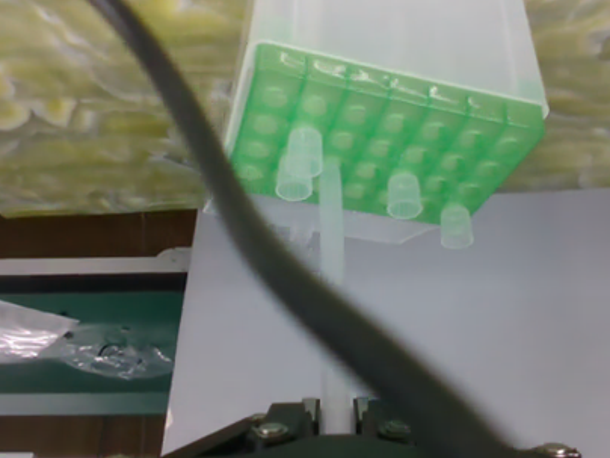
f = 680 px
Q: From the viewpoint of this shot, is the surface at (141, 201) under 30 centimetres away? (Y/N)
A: N
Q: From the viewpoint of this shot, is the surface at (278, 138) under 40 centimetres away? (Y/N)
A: Y
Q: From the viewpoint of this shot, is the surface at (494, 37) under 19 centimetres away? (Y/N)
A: N
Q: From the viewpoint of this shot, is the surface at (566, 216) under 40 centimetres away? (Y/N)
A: N
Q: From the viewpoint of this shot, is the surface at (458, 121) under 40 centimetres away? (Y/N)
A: Y
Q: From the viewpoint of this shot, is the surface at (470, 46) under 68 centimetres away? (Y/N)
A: Y
